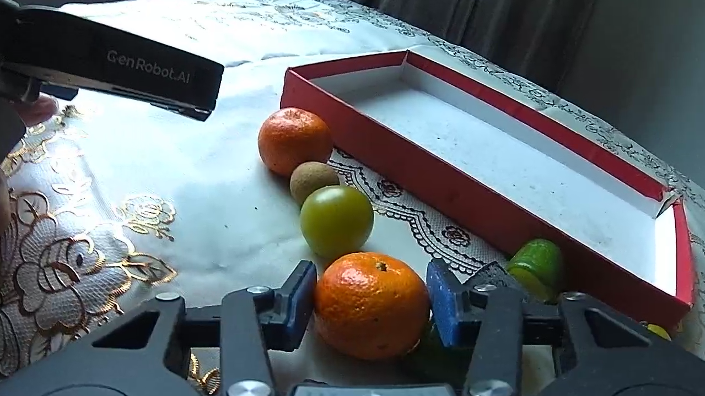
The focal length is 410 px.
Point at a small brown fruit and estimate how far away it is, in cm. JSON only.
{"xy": [312, 176], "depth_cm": 21.3}
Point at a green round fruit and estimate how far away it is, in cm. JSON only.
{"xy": [336, 221], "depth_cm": 18.4}
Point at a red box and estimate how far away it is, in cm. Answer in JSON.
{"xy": [575, 194], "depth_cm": 32.4}
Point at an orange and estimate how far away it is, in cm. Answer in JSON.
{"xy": [370, 300], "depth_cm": 11.9}
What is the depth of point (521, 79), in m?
0.63
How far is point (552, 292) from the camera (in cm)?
17.8
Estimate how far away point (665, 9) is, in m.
0.91
